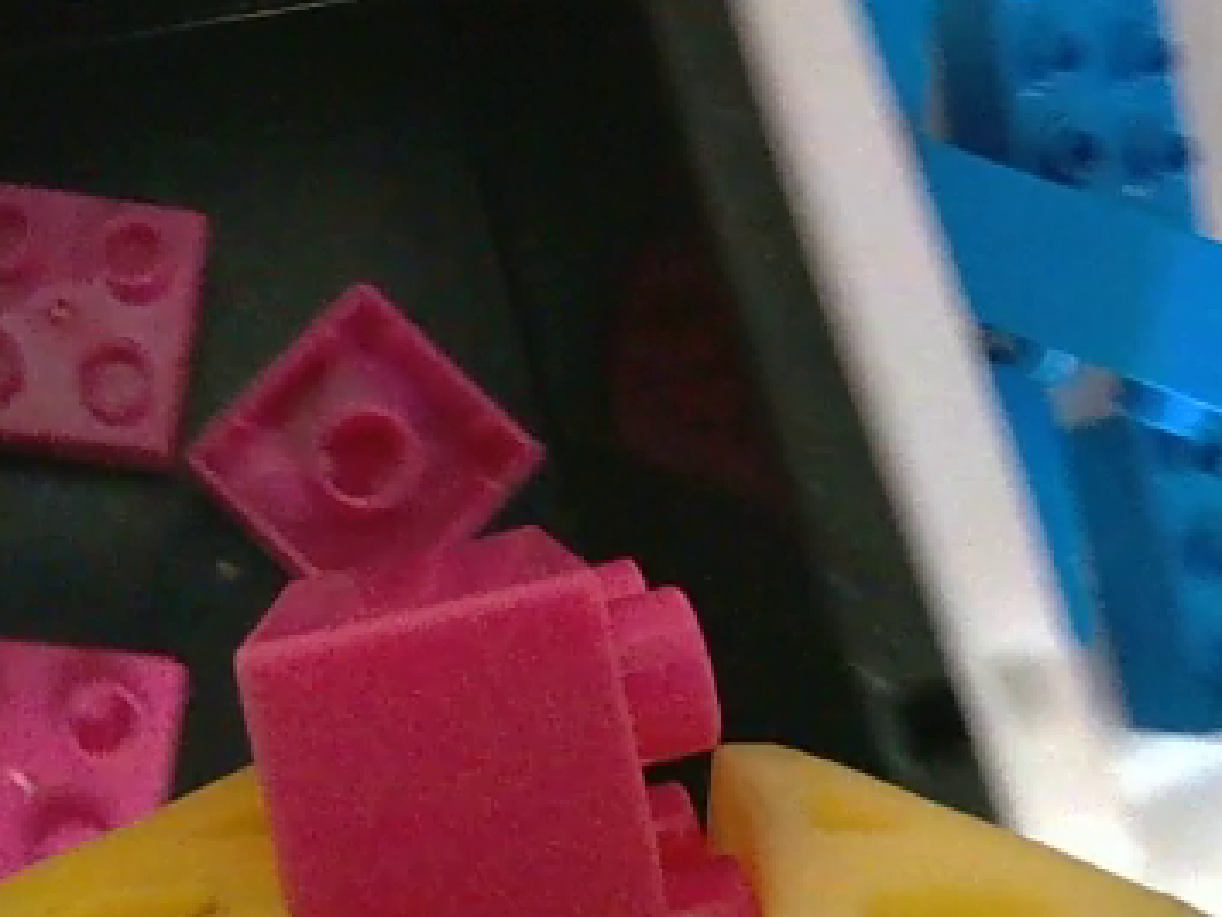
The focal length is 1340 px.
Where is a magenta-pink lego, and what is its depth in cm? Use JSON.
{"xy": [362, 451], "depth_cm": 16.9}
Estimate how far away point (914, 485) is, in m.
0.124
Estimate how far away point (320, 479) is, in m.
0.165
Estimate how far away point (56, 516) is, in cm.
17.8
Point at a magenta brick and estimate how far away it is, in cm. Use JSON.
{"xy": [63, 297], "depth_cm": 16.5}
